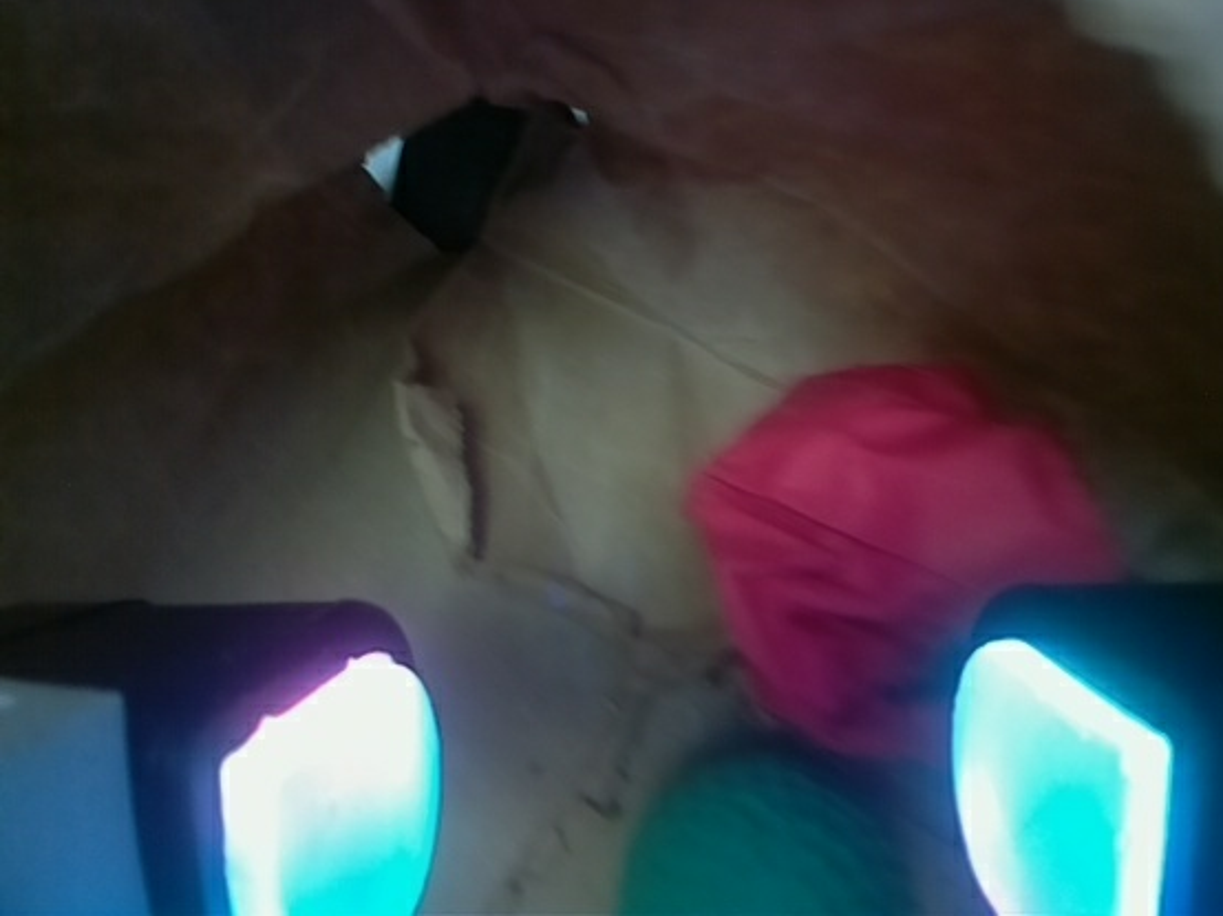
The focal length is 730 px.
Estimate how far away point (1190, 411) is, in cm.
9.9
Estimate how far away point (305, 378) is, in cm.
12.2
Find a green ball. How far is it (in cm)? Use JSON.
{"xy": [767, 828], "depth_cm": 9.1}
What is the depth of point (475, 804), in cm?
11.3
